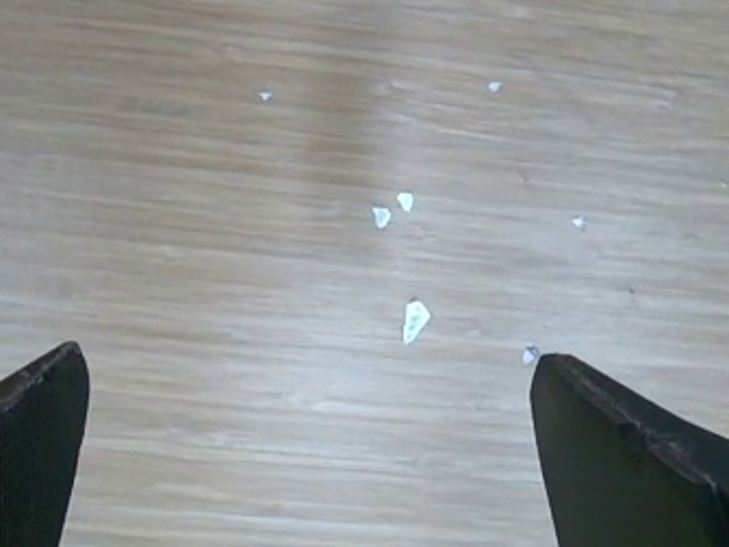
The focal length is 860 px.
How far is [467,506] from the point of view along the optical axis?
337 millimetres

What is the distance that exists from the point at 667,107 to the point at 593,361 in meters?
0.098

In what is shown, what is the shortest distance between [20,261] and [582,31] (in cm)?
21.5

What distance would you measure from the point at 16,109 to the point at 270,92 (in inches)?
3.42

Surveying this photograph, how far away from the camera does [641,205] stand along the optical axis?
0.319 m

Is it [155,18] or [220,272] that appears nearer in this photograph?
[155,18]

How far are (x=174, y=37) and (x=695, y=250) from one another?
207 mm

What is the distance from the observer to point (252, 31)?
290mm

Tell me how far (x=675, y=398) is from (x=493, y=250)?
97mm

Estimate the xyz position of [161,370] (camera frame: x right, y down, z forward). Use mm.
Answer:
(-74, 35, 310)

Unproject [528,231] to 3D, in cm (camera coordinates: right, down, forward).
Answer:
(6.0, -1.6, 31.6)

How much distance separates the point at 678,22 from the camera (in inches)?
12.08

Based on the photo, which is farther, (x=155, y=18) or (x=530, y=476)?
(x=530, y=476)

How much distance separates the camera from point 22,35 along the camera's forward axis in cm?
28.1

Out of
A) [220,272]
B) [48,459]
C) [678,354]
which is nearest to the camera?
[48,459]

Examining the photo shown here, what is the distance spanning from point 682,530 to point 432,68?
0.755 ft

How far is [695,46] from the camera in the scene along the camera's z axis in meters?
0.309

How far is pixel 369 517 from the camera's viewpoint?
1.092ft

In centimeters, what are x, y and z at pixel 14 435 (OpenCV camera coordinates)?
(-4.7, 2.2, 11.2)

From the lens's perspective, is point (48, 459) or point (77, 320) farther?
point (77, 320)

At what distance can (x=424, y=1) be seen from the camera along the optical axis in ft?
0.966

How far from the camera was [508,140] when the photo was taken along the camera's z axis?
0.308 meters

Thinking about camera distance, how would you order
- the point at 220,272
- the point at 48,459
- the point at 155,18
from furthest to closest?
the point at 220,272
the point at 155,18
the point at 48,459
